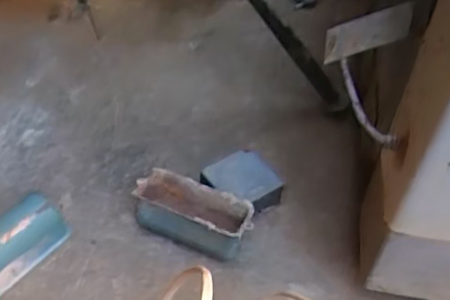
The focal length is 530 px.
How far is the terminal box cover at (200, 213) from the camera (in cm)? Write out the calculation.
Edge pixels: (136, 181), (250, 229)
Actual span ≈ 13.5 cm
Span in the image = √((250 − 136)² + (229 − 181)²) = 124 px
Depth = focal length × actual span ÷ span in the image = 530 × 13.5 ÷ 124 = 57.7 cm
